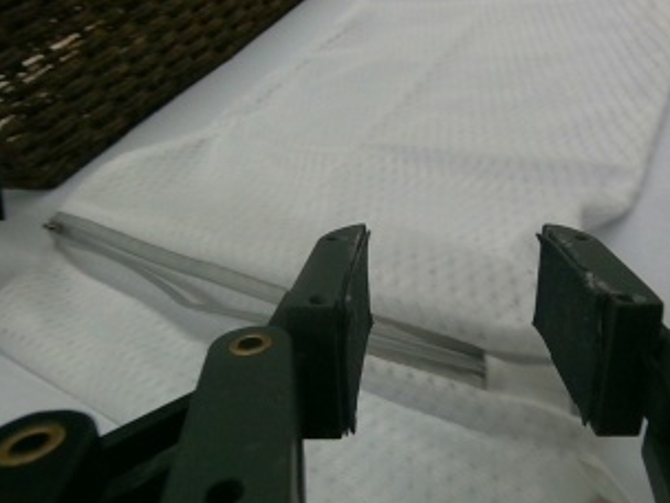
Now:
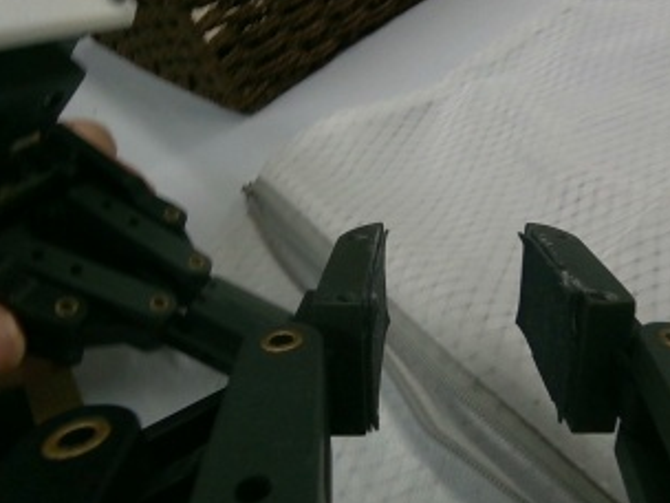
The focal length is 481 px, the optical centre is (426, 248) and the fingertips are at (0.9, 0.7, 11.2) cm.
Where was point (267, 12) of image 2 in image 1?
[52, 101]
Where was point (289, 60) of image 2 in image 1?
[83, 138]
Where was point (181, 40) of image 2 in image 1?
out of view
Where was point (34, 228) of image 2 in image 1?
out of view
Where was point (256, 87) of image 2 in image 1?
[55, 163]
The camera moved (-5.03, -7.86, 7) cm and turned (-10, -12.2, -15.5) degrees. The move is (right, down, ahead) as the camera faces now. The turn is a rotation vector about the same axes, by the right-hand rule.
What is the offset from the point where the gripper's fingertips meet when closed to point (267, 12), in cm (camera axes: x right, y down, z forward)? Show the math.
In image 1: (52, 101)
Lens distortion: small
Corrected for the turn = (52, 101) rotated by (10, 12.2, 15.5) degrees = (230, -52)
Disparity in y = -52 - 12 = -64 px
Pixels from centre = -52 - 248 = -300 px
Depth = (focal length · move down - pixels from centre · move ahead) / disparity = (481 · (-7.86) - (-300) · 7) / (-64) = (-3780.66 - (-2100)) / (-64) = -1680.66 / (-64) = 26.3 cm
Right of the camera ≈ -8.7 cm
Down from the camera ≈ -13.0 cm
From the fingertips = (right, down, depth) - fingertips = (-8.7, -13.0, 26.3) - (0.9, 0.7, 11.2) = (-9.6, -13.7, 15.1) cm
Would closing now pinch that exact spot? no
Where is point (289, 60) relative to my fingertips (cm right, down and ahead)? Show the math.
In image 1: (83, 138)
Lens distortion: small
Corrected for the turn = (83, 138) rotated by (10, 12.2, 15.5) degrees = (250, -9)
Disparity in y = -9 - 60 = -69 px
Pixels from centre = -9 - 248 = -257 px
Depth = (focal length · move down - pixels from centre · move ahead) / disparity = (481 · (-7.86) - (-257) · 7) / (-69) = (-3780.66 - (-1799)) / (-69) = -1981.66 / (-69) = 28.7 cm
Right of the camera = (x - centre x) · depth / focal length = (289 - 426) · 28.7 / 481 = -8.2 cm
Down from the camera = (y - centre y) · depth / focal length = (60 - 248) · 28.7 / 481 = -11.2 cm
From the fingertips = (right, down, depth) - fingertips = (-8.2, -11.2, 28.7) - (0.9, 0.7, 11.2) = (-9.1, -11.9, 17.5) cm
Would closing now pinch that exact spot? no
